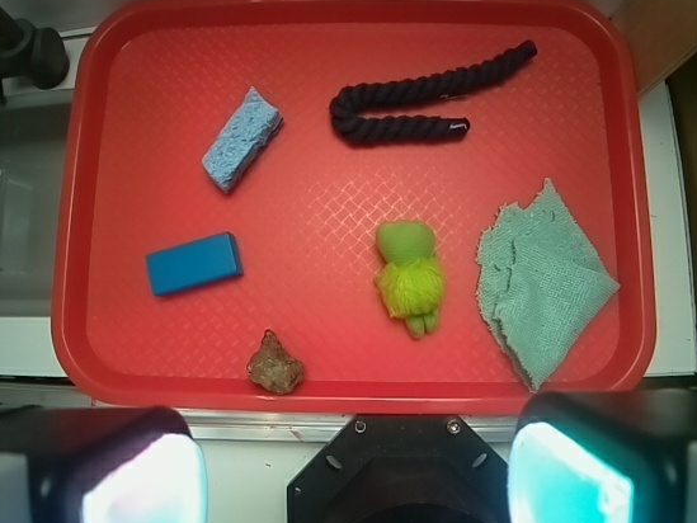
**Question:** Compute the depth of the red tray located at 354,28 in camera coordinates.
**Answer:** 0.340 meters

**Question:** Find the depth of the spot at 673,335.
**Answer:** 0.299 meters

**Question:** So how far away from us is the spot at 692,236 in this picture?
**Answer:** 0.310 meters

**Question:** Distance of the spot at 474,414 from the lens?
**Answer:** 0.276 meters

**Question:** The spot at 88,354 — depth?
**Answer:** 0.300 meters

